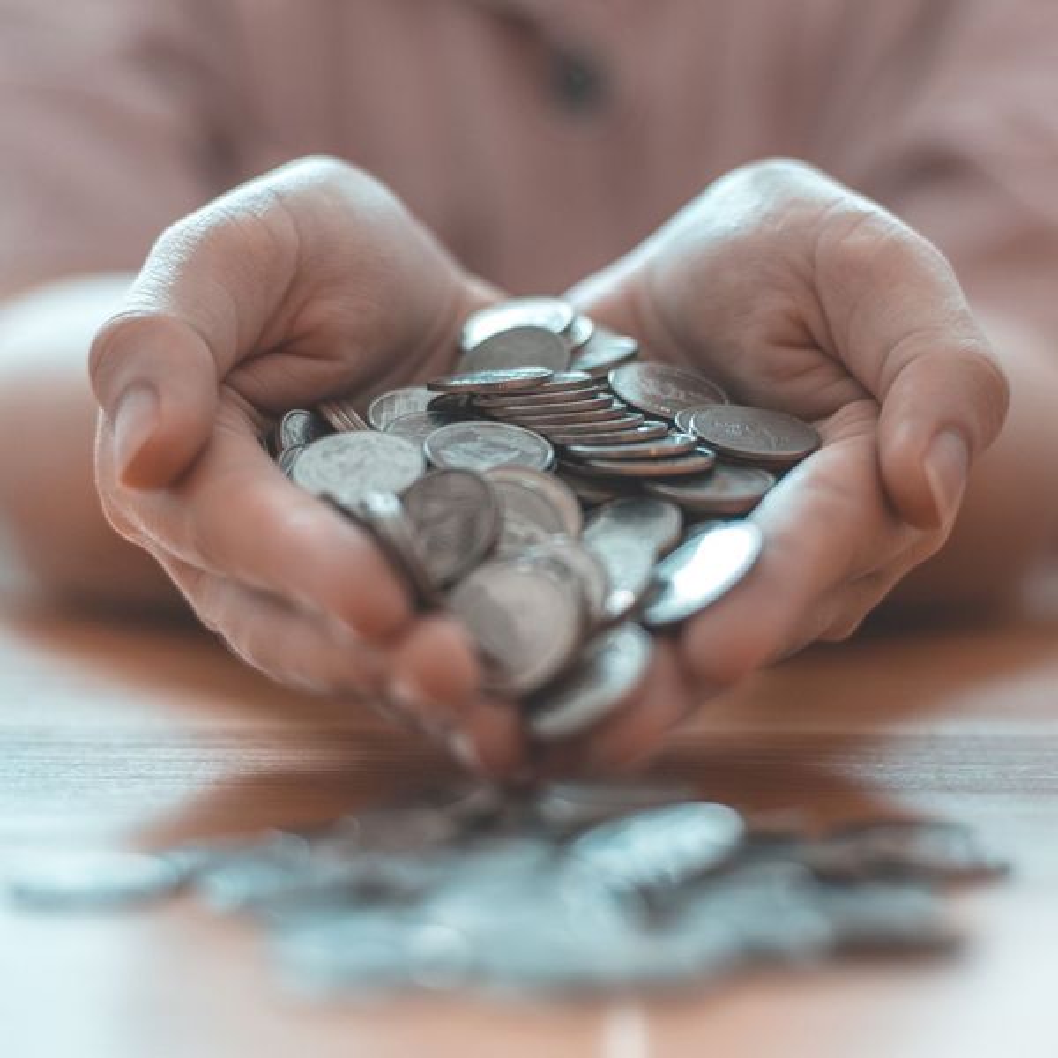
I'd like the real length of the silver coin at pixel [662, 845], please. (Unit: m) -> 0.024 m.
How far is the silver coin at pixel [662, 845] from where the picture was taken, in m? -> 0.359 m.
